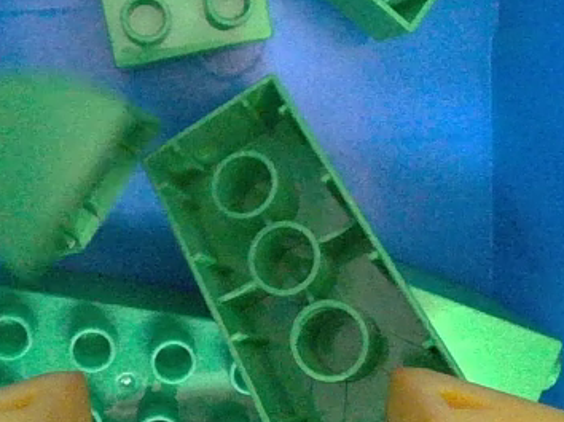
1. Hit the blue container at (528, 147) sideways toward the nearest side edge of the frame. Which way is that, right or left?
right
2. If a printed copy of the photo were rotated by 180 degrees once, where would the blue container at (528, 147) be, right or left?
left
